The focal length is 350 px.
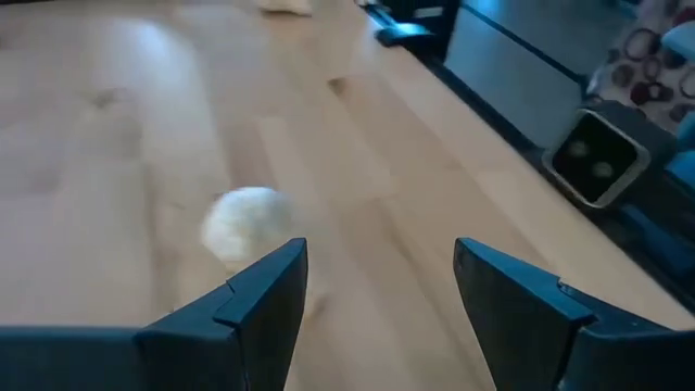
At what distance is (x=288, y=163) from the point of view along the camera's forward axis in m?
0.222

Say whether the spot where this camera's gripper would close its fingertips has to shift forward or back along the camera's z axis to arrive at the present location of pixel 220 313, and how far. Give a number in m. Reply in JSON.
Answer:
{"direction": "back", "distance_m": 0.047}

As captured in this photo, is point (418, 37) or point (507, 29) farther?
point (507, 29)

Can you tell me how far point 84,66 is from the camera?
28.8 centimetres

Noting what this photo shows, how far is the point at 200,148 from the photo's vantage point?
228 millimetres

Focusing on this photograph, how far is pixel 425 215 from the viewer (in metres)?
0.199

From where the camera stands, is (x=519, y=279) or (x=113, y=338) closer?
(x=113, y=338)

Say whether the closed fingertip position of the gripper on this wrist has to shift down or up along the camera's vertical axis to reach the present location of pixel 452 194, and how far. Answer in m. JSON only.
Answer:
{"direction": "up", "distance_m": 0.021}

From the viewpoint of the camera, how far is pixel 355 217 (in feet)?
0.643

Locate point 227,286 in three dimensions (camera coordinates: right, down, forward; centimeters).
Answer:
(-2.6, 1.9, 7.5)

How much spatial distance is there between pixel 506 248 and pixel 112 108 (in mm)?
280

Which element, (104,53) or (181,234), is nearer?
(181,234)

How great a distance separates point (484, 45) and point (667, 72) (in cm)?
96.2

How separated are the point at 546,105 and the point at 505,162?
179.3 cm

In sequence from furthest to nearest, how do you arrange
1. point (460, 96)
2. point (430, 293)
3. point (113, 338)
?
point (460, 96) → point (430, 293) → point (113, 338)

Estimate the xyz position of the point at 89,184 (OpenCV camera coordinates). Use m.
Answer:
(-0.153, -0.009, 0.204)

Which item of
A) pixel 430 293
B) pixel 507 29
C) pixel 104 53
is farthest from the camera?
pixel 507 29

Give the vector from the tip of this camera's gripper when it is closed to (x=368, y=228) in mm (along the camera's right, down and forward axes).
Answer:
(0, -3, 82)

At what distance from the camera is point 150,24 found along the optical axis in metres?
0.344

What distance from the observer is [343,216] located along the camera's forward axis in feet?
0.642

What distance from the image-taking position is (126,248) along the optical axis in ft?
0.580

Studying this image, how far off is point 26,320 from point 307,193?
14.0 cm

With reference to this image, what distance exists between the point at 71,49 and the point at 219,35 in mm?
127

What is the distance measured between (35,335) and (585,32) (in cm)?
301.9

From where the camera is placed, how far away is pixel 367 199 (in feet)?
0.672

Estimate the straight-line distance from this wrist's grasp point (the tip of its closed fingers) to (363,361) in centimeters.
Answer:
6.1

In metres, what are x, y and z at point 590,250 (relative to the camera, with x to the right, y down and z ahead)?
(0.129, 0.028, 0.187)
